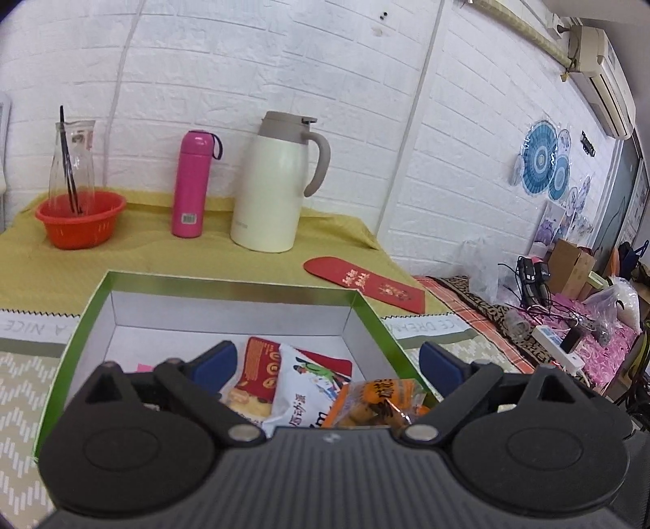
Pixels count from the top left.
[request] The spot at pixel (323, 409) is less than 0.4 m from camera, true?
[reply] yes
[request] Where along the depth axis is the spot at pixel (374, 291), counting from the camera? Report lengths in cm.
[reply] Approximately 52.1 cm.
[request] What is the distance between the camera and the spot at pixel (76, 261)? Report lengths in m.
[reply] Looks like 0.337 m.
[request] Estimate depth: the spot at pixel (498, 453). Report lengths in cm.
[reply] Approximately 4.7 cm.
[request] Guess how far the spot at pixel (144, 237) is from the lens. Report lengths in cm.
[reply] Depth: 47.5 cm.
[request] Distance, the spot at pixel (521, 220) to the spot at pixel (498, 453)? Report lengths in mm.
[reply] approx 1273 mm
